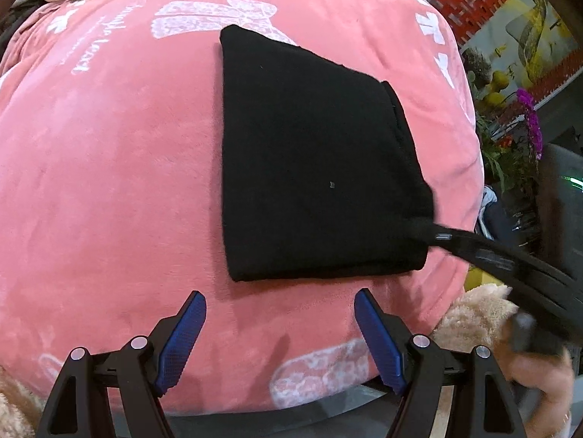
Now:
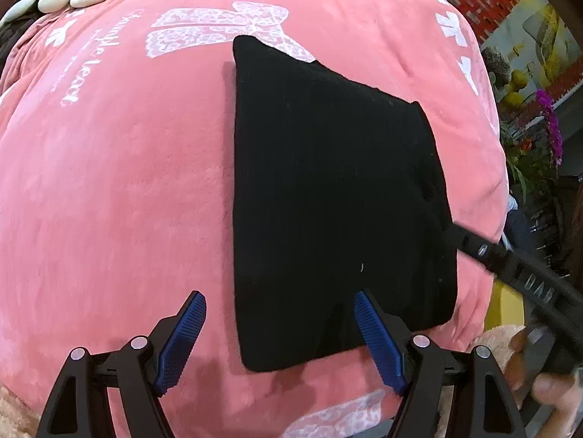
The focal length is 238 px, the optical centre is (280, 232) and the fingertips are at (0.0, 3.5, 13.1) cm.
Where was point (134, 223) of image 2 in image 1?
[137, 160]
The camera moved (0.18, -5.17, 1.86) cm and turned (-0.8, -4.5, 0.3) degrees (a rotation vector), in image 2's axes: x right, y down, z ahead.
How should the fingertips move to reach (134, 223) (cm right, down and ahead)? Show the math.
Match in image 1: (137, 160)
Lens distortion: too large to triangulate
Depth by eye ~ 14.4 cm
Right of the camera ~ -10.2 cm
Down from the camera ~ -0.6 cm
From the fingertips = (right, down, depth) - fingertips = (-10.2, -0.6, 14.4) - (0.0, 3.5, 13.1) = (-10.2, -4.1, 1.3) cm
Is that point where the fingertips would close? no
